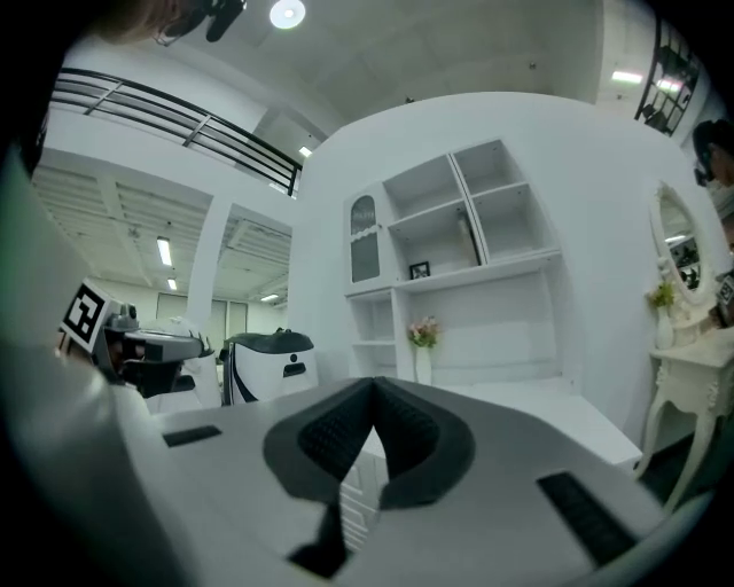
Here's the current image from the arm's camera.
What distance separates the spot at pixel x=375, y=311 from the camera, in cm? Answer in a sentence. The range from the camera to the spot at pixel x=375, y=311 is 110.4 centimeters.
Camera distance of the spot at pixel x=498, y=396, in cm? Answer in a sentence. The camera sees the spot at pixel x=498, y=396 at a depth of 53.3 centimeters.
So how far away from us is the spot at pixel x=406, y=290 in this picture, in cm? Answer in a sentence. The spot at pixel x=406, y=290 is at a depth of 86.2 centimeters.
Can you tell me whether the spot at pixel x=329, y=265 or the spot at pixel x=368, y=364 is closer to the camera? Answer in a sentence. Measured from the camera, the closer of the spot at pixel x=329, y=265 and the spot at pixel x=368, y=364 is the spot at pixel x=368, y=364.
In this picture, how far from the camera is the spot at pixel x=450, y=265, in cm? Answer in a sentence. The spot at pixel x=450, y=265 appears at a camera distance of 88.1 centimeters.
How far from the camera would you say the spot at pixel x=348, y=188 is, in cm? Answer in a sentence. In this image, the depth of the spot at pixel x=348, y=188 is roughly 147.0 centimeters.
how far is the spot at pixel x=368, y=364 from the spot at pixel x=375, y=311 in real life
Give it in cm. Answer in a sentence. As the crow flies, the spot at pixel x=375, y=311 to the spot at pixel x=368, y=364 is 33.0 centimeters.
